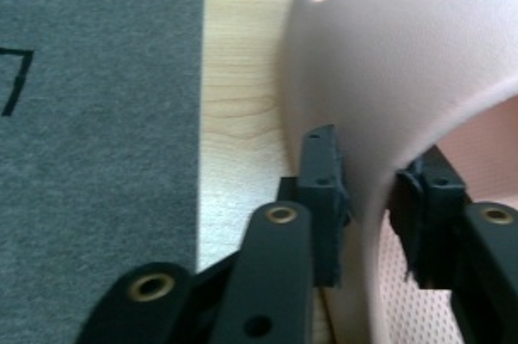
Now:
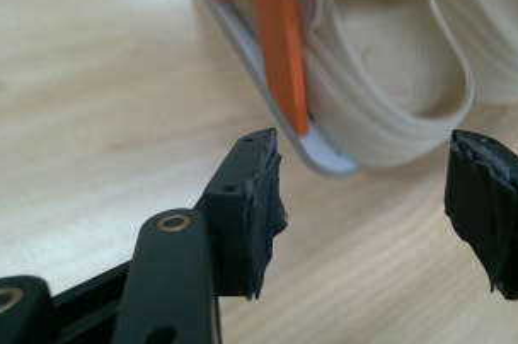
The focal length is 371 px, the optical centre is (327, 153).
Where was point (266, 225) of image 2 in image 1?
on the gripper
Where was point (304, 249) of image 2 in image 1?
out of view
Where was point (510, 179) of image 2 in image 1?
on the gripper
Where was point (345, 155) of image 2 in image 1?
out of view
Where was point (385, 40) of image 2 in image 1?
out of view
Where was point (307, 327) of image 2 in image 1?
out of view
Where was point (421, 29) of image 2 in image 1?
out of view
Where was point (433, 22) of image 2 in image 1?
out of view
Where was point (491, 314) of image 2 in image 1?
out of view
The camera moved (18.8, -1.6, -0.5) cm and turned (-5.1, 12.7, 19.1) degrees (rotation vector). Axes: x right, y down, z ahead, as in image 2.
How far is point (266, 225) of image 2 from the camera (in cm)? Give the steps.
Match in image 1: it moves with the camera, so can't triangulate
Depth by eye: about 9.1 cm
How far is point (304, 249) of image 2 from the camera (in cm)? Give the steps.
Match in image 1: out of view, so can't triangulate
Depth by eye: about 20.5 cm
